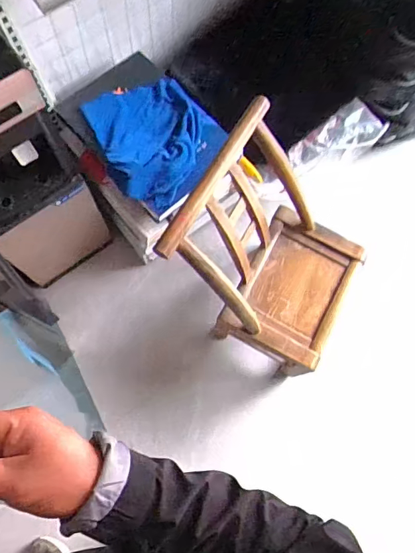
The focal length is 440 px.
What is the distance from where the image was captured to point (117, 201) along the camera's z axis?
50.53 inches

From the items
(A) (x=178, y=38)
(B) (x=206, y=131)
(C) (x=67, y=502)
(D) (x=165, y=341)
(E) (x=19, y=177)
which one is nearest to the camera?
(C) (x=67, y=502)

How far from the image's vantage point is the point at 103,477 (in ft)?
1.164

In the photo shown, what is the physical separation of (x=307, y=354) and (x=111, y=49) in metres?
1.002

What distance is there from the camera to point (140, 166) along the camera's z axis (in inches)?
44.59

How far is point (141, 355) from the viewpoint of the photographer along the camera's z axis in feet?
4.981

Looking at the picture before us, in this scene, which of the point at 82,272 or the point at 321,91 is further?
the point at 82,272

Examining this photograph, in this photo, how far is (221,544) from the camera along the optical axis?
0.386 m

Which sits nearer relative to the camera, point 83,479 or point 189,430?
point 83,479

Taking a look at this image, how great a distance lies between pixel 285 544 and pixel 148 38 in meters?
1.307

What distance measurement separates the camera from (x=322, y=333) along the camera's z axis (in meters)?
1.234

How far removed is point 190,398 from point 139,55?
3.522 ft

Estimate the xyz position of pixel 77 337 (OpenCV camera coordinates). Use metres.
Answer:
(-0.453, 0.211, 1.536)

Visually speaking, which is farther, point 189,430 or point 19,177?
point 189,430

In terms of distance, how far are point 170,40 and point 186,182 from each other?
0.491 m

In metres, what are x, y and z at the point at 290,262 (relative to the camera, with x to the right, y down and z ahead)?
(0.234, -0.039, 1.254)

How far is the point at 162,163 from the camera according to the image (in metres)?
1.155

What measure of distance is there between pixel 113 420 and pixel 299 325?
0.723m

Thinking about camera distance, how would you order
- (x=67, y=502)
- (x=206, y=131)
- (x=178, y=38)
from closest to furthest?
(x=67, y=502) → (x=206, y=131) → (x=178, y=38)

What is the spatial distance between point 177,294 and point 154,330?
147 millimetres

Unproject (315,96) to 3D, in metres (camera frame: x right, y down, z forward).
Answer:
(0.315, -0.527, 1.293)

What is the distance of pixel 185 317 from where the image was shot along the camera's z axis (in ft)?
4.874

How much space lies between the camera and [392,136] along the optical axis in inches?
61.38
